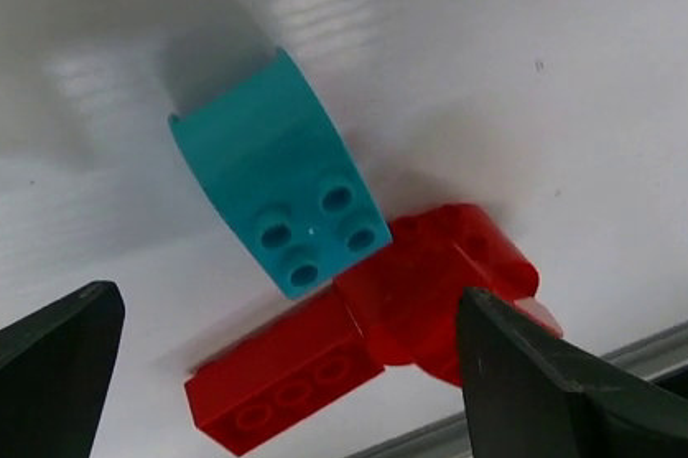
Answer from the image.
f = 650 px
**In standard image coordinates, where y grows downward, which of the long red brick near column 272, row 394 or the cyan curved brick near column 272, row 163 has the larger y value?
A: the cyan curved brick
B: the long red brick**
B

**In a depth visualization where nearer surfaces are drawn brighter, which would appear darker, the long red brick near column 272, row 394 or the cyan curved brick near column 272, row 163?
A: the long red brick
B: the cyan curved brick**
A

